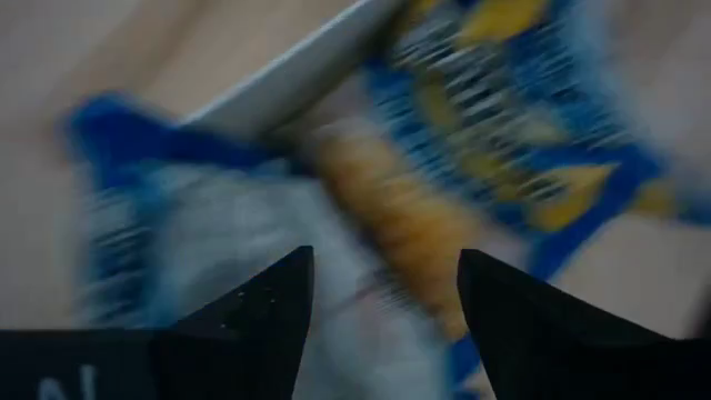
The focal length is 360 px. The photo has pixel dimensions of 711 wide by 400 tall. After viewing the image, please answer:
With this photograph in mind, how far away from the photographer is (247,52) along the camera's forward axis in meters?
0.18

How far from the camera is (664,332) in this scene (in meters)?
0.29

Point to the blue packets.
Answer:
[367,190]

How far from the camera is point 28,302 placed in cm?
15.1

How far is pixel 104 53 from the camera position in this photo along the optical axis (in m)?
0.16

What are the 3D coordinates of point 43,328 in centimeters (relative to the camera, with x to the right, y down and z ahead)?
(-13.5, 5.3, 15.2)

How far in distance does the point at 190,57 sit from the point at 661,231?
1.180 feet

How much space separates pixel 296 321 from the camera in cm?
8.5

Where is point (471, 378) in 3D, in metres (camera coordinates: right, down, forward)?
(0.070, 0.109, 0.223)

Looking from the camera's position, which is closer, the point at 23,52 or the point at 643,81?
the point at 23,52

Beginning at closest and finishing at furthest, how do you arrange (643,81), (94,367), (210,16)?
(94,367) → (210,16) → (643,81)

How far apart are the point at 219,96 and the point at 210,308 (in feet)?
0.46

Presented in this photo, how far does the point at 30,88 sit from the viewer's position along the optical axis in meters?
0.15

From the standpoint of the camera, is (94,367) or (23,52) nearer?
(94,367)

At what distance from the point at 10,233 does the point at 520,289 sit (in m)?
0.20

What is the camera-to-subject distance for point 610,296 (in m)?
0.27

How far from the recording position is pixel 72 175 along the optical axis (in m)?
0.16

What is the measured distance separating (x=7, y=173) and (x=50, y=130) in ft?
0.08
